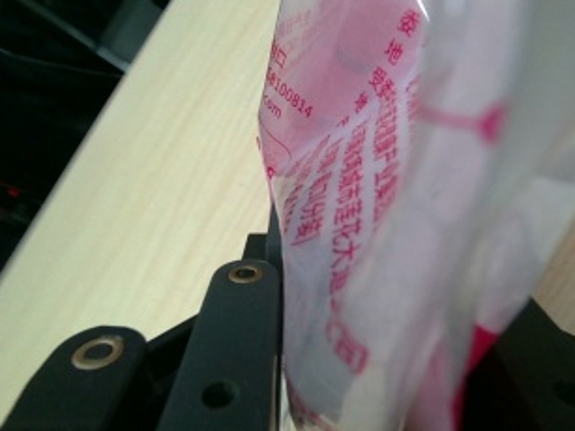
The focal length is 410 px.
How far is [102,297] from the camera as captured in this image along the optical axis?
30.7 centimetres

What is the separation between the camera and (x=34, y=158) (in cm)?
163.6

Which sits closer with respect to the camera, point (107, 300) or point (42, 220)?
point (107, 300)

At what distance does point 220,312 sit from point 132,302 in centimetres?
23.2

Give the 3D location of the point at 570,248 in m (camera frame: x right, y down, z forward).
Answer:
(0.090, 0.010, 0.124)

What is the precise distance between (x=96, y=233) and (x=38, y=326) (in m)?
0.10

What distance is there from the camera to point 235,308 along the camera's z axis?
0.07 metres

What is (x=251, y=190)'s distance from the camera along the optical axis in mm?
237

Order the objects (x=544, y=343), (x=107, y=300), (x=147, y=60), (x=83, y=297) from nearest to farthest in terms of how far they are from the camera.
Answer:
(x=544, y=343), (x=107, y=300), (x=83, y=297), (x=147, y=60)

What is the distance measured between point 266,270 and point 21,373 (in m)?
0.36

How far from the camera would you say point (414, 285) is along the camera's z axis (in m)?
0.06

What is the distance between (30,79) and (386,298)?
2038mm

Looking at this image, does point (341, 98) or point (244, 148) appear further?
point (244, 148)

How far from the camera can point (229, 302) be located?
0.07 metres

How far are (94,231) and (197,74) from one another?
0.521ft

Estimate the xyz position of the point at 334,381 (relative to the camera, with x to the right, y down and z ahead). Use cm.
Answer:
(0.8, 2.7, 6.6)

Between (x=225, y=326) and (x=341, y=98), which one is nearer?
(x=225, y=326)

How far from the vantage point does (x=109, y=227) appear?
0.34m

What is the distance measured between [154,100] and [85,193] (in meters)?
0.11

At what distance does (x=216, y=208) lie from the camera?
25.3cm

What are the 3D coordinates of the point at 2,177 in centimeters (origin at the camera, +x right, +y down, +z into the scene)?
(-117.1, -15.9, 174.2)

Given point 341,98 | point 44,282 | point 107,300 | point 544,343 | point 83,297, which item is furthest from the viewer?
point 44,282

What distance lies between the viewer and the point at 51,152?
1596mm
